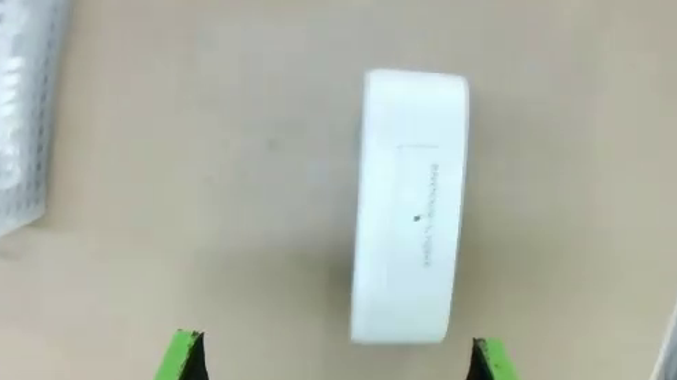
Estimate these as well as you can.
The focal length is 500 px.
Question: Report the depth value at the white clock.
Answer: 23.3 centimetres

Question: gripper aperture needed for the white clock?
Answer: 5.1 centimetres

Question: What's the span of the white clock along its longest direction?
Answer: 13.6 centimetres

